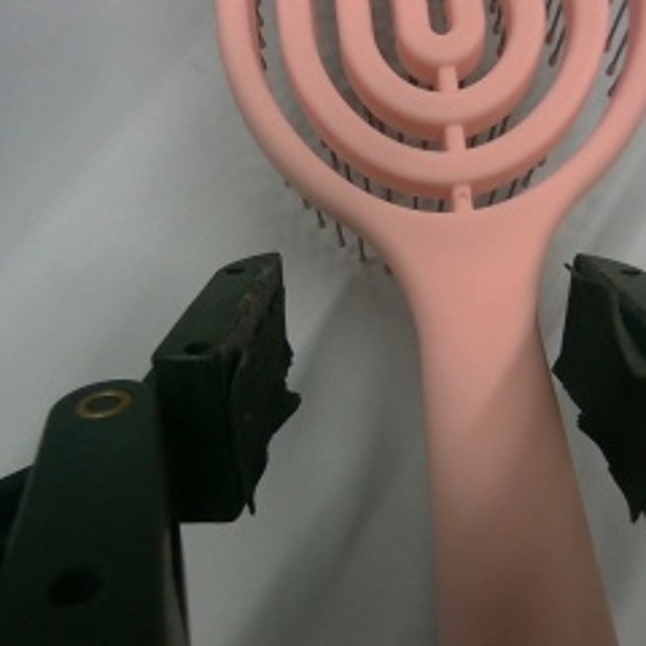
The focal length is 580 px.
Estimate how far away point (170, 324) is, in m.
0.117
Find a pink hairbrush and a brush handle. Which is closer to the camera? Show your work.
Pink hairbrush: at (418, 149), depth ≈ 9.3 cm
Brush handle: at (515, 563), depth ≈ 7.3 cm
Comparison: 7.3 < 9.3
Closer to the camera: brush handle
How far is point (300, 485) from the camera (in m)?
0.112
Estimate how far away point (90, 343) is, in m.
0.116
